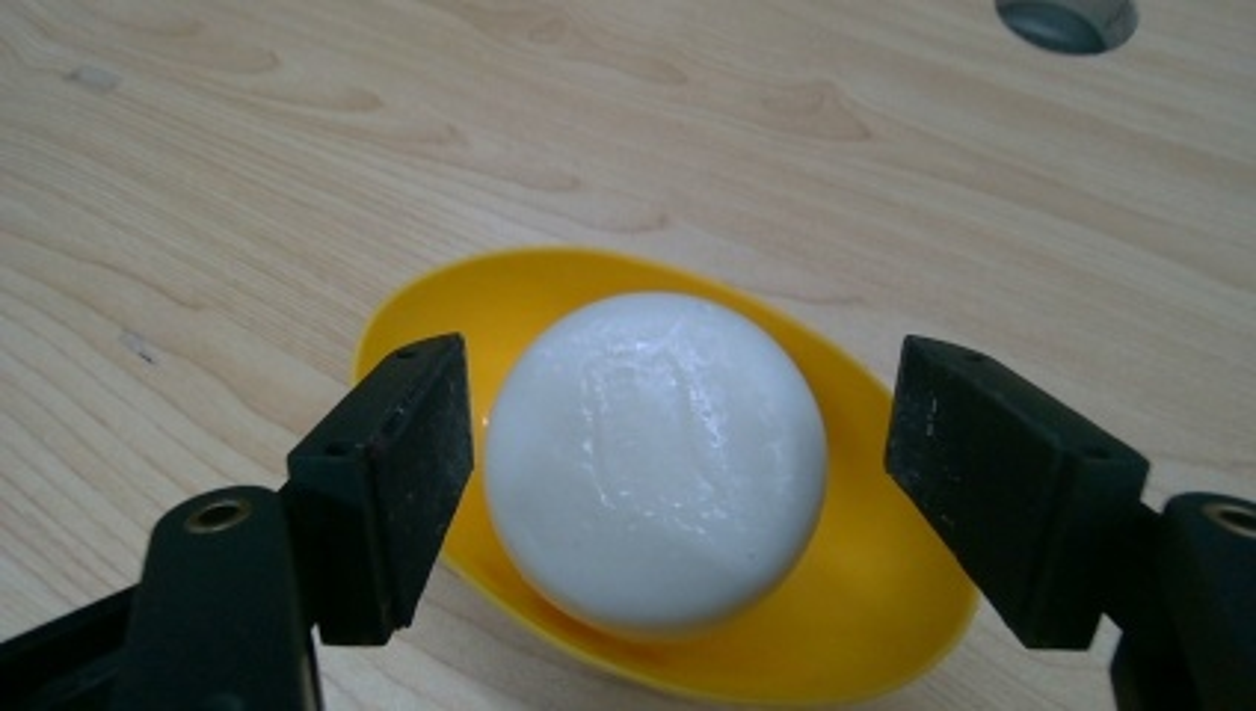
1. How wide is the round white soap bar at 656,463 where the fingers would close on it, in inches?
2.4 inches
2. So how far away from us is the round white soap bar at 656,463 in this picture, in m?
0.114 meters
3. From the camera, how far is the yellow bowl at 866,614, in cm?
12.0 centimeters
